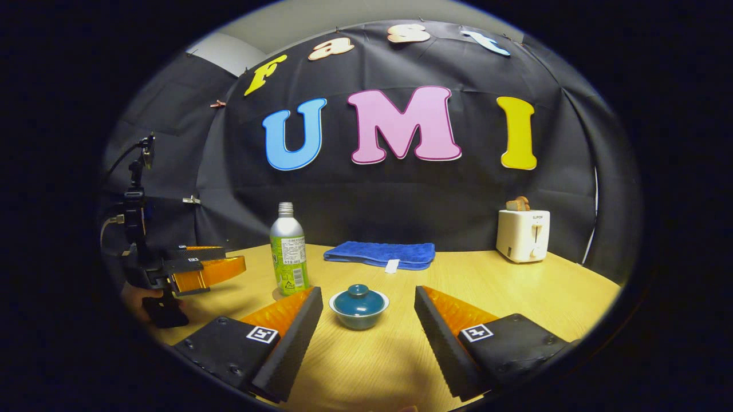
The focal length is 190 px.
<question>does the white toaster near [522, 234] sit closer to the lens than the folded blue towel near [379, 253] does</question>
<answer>yes</answer>
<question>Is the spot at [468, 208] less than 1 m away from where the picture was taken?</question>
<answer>yes</answer>
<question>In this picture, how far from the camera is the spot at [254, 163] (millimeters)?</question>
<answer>741 mm</answer>
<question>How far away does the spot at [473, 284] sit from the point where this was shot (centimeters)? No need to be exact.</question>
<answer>31 cm</answer>
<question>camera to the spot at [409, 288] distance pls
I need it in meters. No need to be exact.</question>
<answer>0.34 m</answer>
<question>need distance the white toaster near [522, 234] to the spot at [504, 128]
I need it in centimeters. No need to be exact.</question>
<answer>38 cm</answer>
